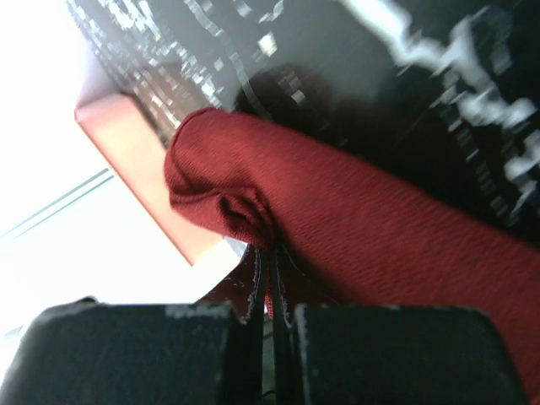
> Tell me the distance from the camera to the surface at (363, 121).
The picture puts the surface at (363, 121) at a depth of 8.8 centimeters.
> In the actual world, the surface at (93, 43) is how far from the surface at (296, 143)?
The segment joining the surface at (93, 43) and the surface at (296, 143) has a length of 49.4 centimeters.
> Give me the depth of the surface at (296, 143).
By my estimate, the surface at (296, 143) is 11.0 centimeters from the camera.
> distance from camera to the surface at (363, 292)?
The surface at (363, 292) has a depth from the camera of 8.8 centimeters.
> Is the surface at (254, 305) nearer the camera than the surface at (114, 112), or is it the reverse?
Weighing the surface at (254, 305) against the surface at (114, 112) for camera distance, the nearer is the surface at (254, 305).
